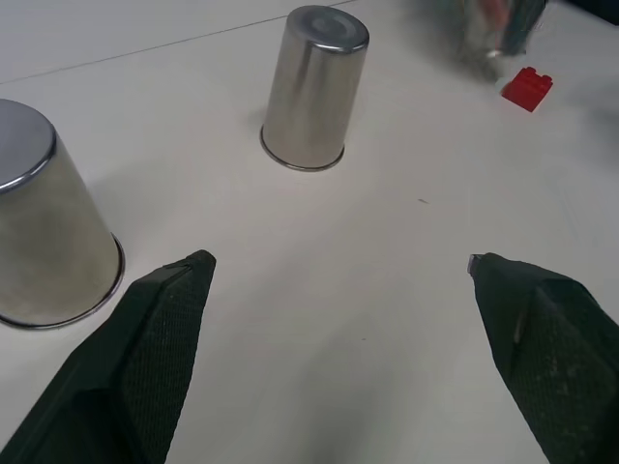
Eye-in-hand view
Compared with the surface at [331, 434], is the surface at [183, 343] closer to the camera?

Yes

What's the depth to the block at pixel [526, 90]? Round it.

Looks like 14 in.

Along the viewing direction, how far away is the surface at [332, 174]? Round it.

It's 10 in away.

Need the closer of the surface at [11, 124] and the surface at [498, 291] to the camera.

The surface at [498, 291], it seems.

